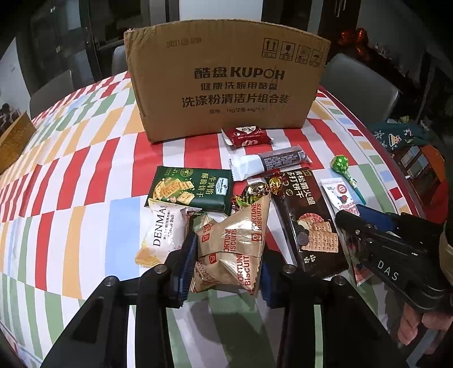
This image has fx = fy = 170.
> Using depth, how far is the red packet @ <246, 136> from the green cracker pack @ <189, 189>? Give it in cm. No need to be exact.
It comes to 10 centimeters.
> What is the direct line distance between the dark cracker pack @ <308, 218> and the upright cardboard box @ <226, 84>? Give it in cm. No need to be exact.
They're about 16 centimeters apart.
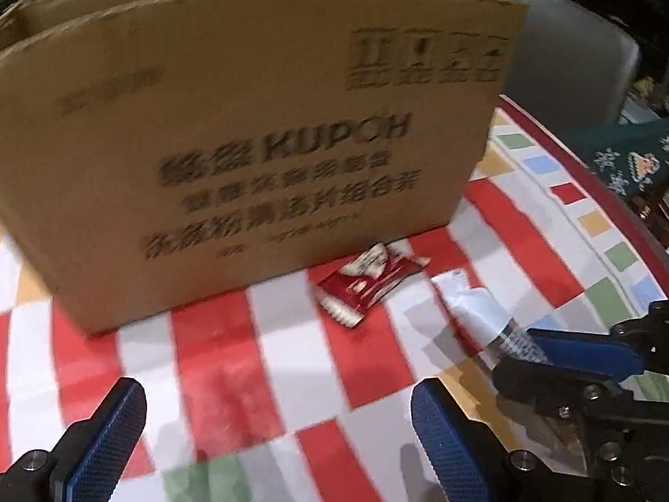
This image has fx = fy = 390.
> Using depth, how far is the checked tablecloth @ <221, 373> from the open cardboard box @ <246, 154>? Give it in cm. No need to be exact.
It comes to 10 centimeters.
